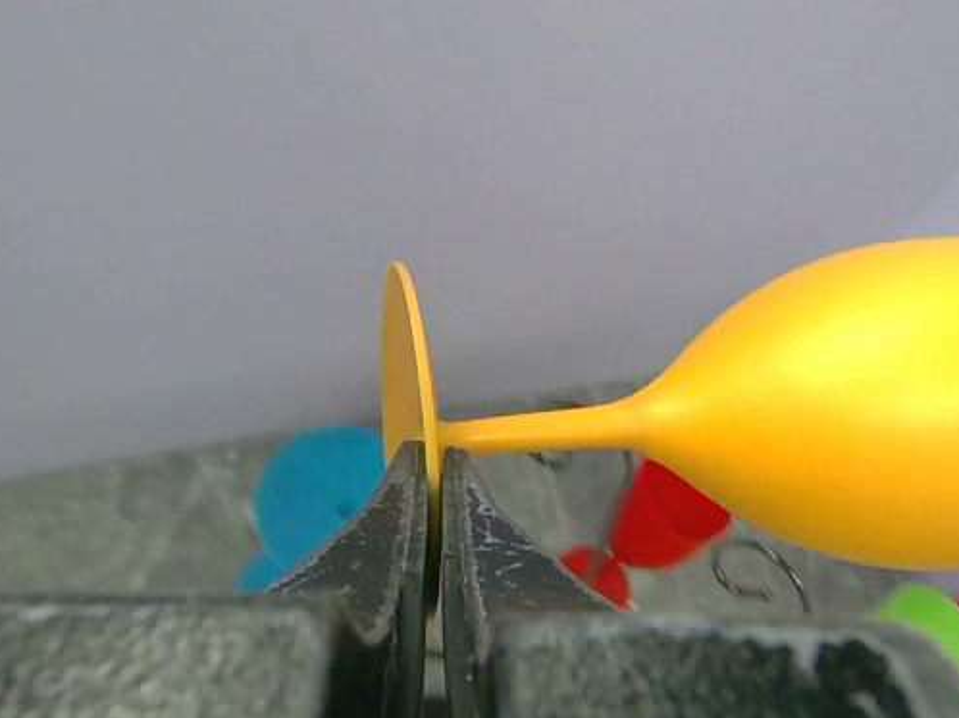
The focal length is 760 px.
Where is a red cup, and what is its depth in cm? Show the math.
Location: (651, 534)
Endpoints: (626, 503), (696, 552)
Size in the image = sqrt((696 - 626)**2 + (552 - 503)**2) = 85 px
Real size ~ 6.3 cm
Distance from the camera = focal length * real size / size in the image = 760 * 6.3 / 85 = 56.3 cm
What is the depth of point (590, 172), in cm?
60.3
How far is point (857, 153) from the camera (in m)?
0.704
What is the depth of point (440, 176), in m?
0.550
